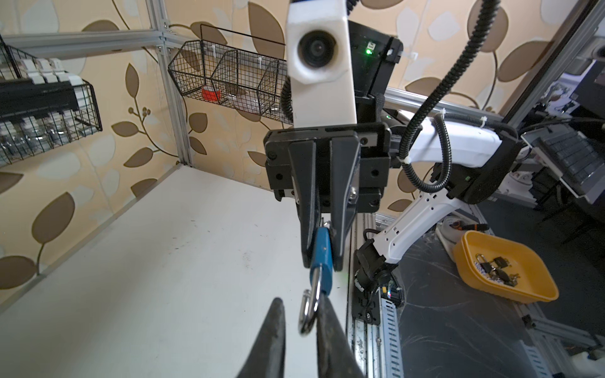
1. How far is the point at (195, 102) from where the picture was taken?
About 0.773 m from the camera.
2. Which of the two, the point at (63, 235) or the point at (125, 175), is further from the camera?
The point at (125, 175) is deeper.
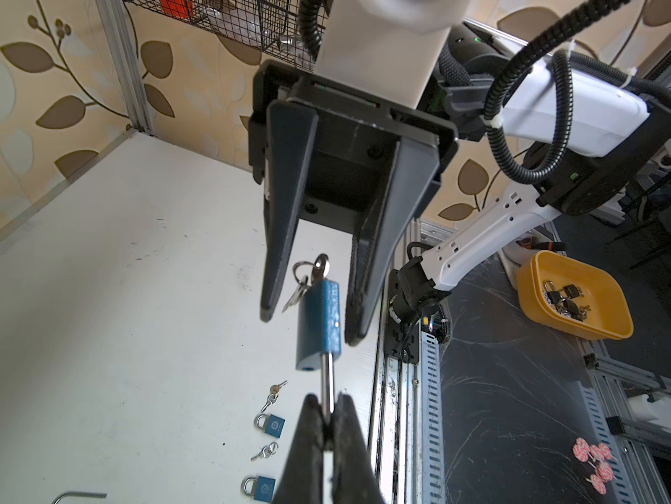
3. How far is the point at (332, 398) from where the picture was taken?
About 0.086 m from the camera.
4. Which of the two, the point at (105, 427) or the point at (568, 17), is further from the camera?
The point at (105, 427) is deeper.
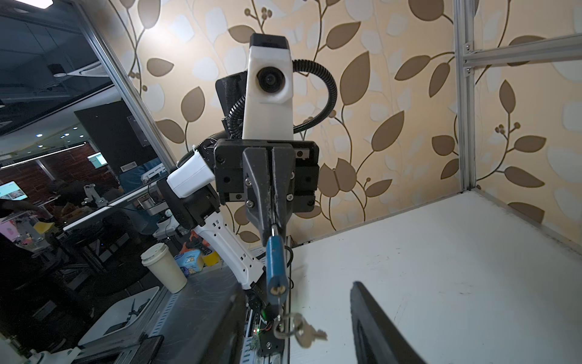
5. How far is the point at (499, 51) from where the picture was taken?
About 0.522 m from the camera.
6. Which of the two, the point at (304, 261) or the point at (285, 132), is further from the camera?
The point at (304, 261) is deeper.
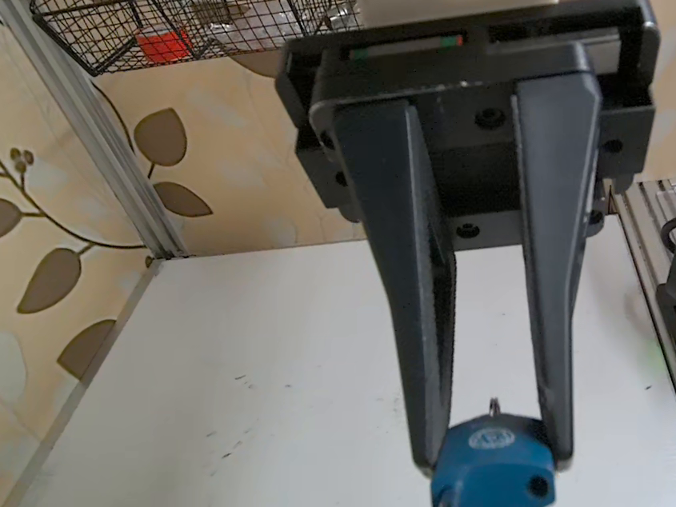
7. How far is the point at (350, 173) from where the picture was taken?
About 0.132 m from the camera.
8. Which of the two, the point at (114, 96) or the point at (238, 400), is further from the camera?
The point at (114, 96) is deeper.
